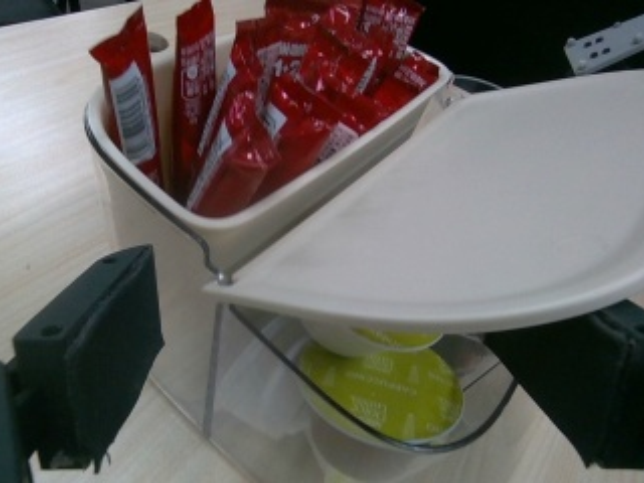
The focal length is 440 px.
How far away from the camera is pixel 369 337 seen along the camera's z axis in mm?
133

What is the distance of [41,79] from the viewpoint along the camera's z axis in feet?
1.131

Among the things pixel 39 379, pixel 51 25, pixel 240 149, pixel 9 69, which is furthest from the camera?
pixel 51 25

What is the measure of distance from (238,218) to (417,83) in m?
0.124

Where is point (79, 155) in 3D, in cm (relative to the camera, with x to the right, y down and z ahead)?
(-17.5, -6.2, 29.9)

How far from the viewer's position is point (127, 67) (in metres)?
0.117

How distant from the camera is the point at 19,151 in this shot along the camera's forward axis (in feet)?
0.938

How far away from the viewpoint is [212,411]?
17.3cm

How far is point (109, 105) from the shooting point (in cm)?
12.0

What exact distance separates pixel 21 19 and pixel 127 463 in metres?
0.973

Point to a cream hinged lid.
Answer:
[518, 202]

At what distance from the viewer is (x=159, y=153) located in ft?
0.500

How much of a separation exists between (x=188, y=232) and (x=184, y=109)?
61 mm

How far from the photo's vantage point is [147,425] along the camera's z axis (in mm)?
196

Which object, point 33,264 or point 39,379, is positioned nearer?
point 39,379

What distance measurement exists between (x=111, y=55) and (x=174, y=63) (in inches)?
1.35

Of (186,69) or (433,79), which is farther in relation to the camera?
(433,79)

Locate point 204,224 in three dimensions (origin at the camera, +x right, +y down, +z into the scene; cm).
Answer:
(-2.9, -0.4, 10.6)
